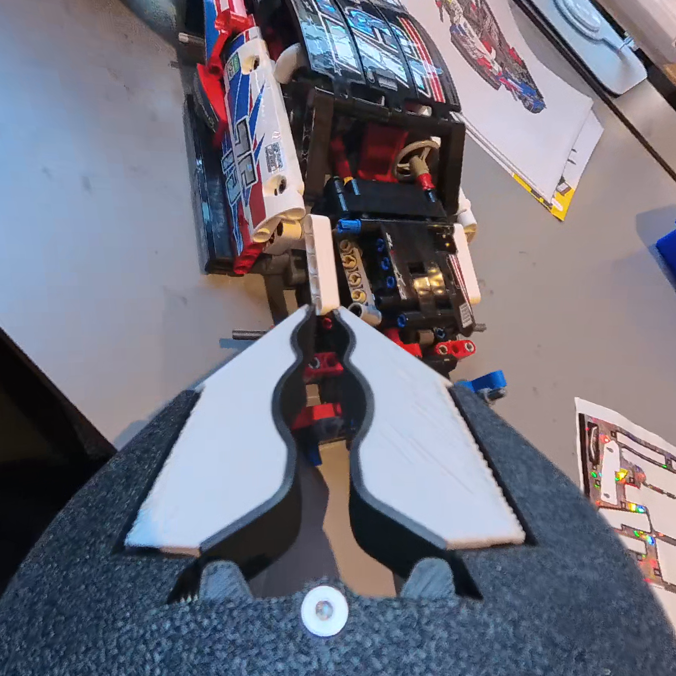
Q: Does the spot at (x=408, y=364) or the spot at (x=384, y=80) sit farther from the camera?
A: spot at (x=384, y=80)
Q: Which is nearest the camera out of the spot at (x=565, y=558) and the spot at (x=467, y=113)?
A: spot at (x=565, y=558)
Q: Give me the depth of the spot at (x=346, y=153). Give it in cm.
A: 17.2
